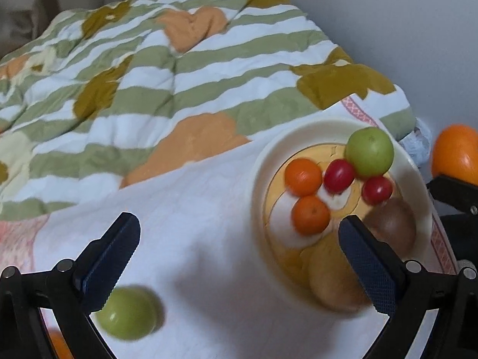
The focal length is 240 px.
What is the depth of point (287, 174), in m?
0.213
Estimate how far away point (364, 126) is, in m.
0.234
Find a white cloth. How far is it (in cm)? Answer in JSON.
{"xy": [211, 258], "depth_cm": 19.8}
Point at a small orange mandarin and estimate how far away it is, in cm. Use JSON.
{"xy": [303, 176], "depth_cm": 20.3}
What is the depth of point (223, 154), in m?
0.288
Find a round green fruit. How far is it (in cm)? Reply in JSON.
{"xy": [126, 313], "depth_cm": 13.1}
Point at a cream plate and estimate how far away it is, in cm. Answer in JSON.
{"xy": [420, 197], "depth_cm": 19.8}
